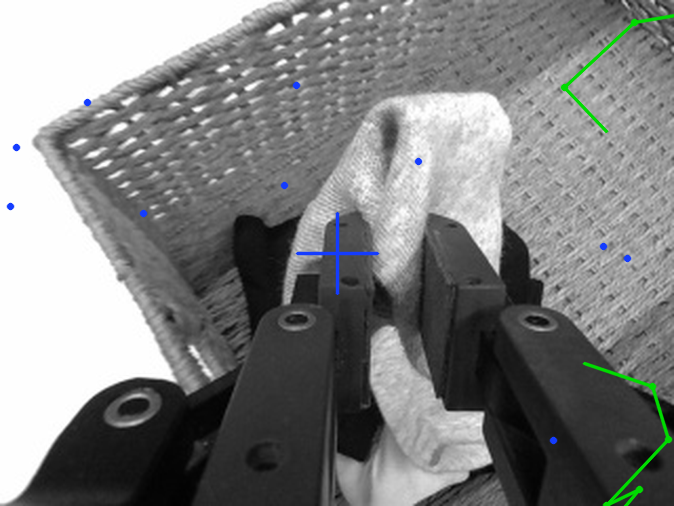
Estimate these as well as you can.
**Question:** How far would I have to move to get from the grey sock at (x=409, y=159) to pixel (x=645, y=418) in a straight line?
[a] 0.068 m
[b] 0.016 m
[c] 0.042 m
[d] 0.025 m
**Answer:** a

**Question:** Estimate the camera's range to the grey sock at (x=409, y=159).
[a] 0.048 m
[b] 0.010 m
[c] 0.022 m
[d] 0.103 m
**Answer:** d

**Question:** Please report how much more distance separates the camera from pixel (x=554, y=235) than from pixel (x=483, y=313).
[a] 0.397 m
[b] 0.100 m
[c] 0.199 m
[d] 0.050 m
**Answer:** c

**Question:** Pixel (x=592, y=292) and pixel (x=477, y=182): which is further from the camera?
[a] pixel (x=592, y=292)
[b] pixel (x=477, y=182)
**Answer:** a

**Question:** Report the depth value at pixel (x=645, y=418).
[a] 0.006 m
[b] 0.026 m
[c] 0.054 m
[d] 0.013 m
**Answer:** c

